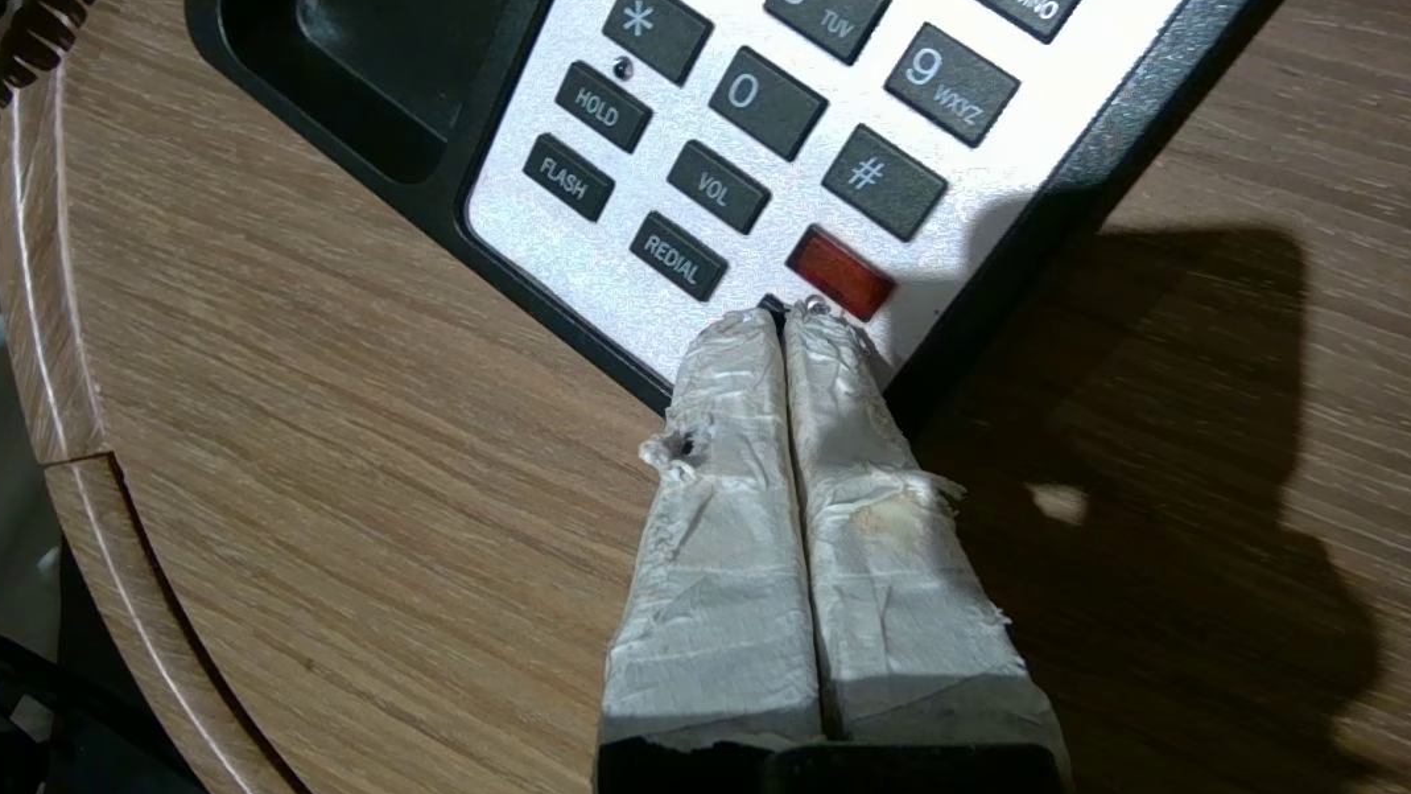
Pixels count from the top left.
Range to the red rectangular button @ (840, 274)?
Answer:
Roughly 11.9 centimeters from the viewpoint.
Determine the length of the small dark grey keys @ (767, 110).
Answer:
It's about 1.5 centimeters long.
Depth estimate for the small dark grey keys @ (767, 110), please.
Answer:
Looks like 11.7 centimeters.
